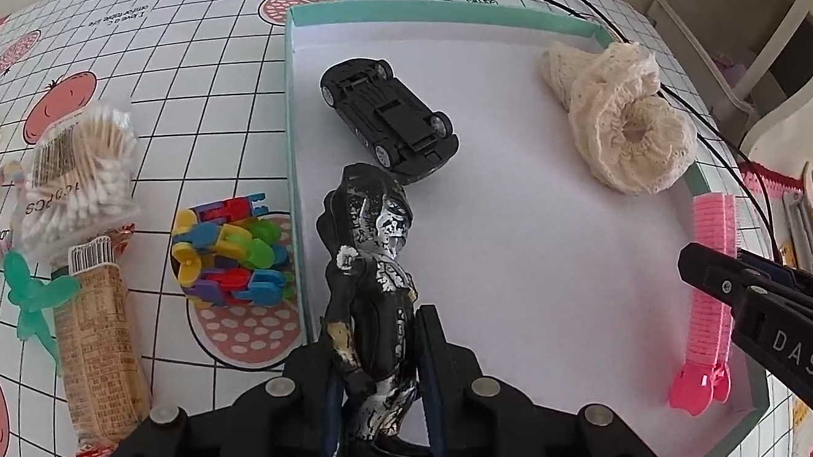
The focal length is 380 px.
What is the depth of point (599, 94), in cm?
16.5
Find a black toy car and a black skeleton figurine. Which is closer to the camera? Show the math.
Black toy car: at (410, 140), depth ≈ 15.1 cm
Black skeleton figurine: at (363, 226), depth ≈ 12.1 cm
Depths: 12.1 < 15.1
Closer to the camera: black skeleton figurine
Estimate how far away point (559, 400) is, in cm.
13.3
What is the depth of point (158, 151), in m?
0.176
